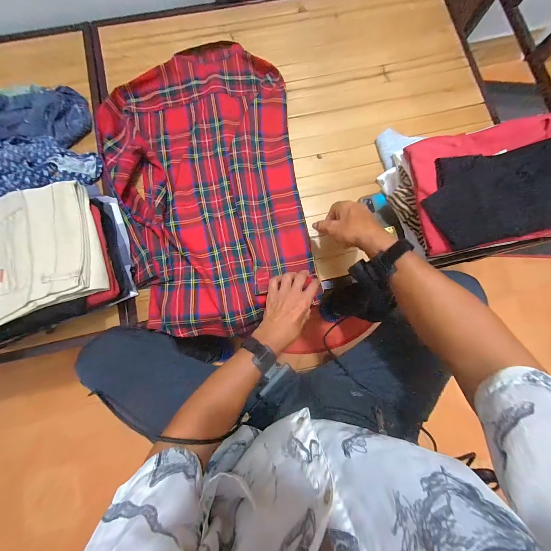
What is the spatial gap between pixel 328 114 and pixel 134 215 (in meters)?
0.531

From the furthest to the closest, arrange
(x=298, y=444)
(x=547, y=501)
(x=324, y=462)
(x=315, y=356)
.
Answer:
(x=315, y=356) → (x=298, y=444) → (x=324, y=462) → (x=547, y=501)

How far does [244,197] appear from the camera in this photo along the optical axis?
520mm

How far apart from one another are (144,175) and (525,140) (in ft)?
2.531

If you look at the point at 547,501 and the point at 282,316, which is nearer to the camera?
the point at 547,501

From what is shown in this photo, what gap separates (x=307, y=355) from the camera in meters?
0.853

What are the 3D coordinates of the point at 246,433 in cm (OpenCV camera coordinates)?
(-4.8, 26.3, 39.0)

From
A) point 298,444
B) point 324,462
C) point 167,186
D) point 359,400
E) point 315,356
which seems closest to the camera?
point 324,462

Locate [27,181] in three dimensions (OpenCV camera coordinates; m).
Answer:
(-0.549, -0.207, 0.519)

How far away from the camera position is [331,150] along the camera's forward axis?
2.059ft

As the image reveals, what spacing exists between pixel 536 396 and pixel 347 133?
0.627 m

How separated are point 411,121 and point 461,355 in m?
0.599

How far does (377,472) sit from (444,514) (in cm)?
5.6

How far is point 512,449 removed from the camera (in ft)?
0.648

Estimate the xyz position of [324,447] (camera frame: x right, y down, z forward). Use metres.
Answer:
(0.057, 0.199, 0.270)

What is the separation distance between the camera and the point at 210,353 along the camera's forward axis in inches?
20.41

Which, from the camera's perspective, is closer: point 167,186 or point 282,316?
point 282,316

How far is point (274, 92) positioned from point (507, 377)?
655 millimetres

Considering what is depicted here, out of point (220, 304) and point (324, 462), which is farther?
point (220, 304)

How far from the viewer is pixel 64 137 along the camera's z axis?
0.536 metres

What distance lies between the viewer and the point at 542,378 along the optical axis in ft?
0.751

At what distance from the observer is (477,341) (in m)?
0.278

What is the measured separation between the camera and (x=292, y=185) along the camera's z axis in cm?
51.8
